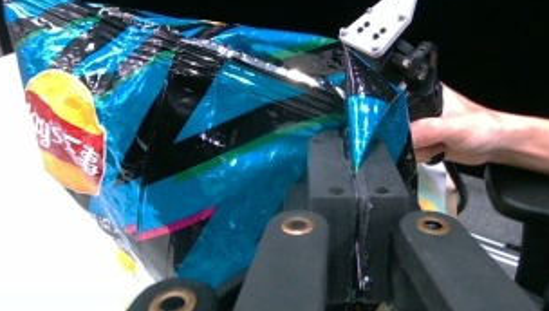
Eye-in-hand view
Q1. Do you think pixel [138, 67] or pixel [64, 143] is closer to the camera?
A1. pixel [138, 67]

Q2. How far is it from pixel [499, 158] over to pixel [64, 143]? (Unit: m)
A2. approximately 0.36 meters

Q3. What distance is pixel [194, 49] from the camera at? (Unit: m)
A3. approximately 0.11 meters

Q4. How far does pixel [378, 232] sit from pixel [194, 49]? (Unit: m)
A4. approximately 0.07 meters

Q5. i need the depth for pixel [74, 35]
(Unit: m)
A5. approximately 0.12 meters

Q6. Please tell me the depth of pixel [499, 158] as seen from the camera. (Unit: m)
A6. approximately 0.36 meters

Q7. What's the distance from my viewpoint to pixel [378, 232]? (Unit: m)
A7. approximately 0.08 meters

